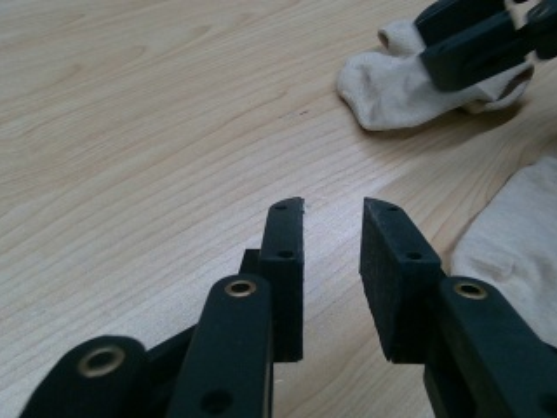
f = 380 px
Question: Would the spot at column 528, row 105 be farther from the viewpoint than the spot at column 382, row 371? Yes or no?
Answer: yes

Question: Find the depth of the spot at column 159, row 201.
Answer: It's roughly 7.1 inches from the lens.

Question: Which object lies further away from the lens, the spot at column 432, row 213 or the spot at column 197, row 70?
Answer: The spot at column 197, row 70, by depth.

